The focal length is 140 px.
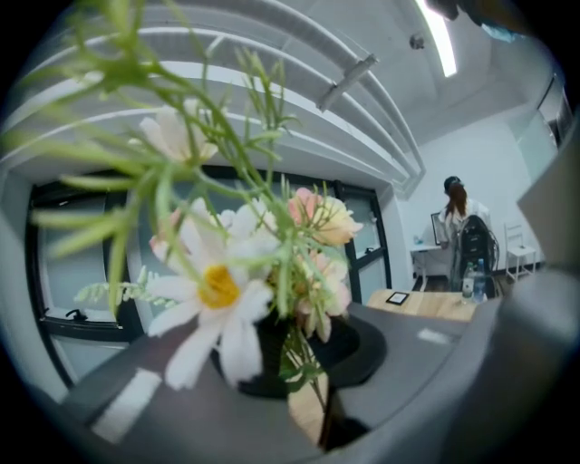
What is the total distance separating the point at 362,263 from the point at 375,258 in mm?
448

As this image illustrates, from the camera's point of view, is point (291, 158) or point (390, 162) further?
point (390, 162)

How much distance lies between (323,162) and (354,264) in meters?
0.97

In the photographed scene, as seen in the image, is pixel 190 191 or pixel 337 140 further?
pixel 337 140

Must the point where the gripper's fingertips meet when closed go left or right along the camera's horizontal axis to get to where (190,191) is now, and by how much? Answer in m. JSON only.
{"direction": "left", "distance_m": 0.621}

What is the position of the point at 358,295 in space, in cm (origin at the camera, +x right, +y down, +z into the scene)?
(66.8, 67.3, 121.4)

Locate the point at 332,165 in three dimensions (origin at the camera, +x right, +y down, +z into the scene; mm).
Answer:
(320, -504, 1004)

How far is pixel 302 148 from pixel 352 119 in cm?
44.9

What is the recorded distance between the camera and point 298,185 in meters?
1.14

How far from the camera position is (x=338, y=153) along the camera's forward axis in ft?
3.24

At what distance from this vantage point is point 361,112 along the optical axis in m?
0.69

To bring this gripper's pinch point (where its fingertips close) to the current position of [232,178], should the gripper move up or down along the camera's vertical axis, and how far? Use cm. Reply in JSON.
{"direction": "up", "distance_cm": 39.5}

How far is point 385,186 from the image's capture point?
1.70m

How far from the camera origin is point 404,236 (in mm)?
1572

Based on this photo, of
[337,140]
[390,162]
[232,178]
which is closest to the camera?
[232,178]

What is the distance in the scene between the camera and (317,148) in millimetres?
845

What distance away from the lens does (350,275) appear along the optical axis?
1.25 m

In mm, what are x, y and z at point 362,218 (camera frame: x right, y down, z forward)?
(917, -132, 1670)

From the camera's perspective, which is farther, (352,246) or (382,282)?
(382,282)

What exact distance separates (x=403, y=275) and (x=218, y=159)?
95.98 inches

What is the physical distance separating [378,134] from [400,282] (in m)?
1.92

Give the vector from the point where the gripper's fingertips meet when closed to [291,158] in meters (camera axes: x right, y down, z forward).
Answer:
(-0.010, -0.518, 0.728)

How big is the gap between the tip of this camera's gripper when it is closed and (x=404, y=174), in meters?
2.99

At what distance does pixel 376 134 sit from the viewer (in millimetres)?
917

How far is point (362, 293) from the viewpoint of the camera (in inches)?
56.79

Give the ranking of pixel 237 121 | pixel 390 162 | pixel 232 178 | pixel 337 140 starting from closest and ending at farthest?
pixel 237 121, pixel 232 178, pixel 337 140, pixel 390 162

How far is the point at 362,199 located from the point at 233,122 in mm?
1755
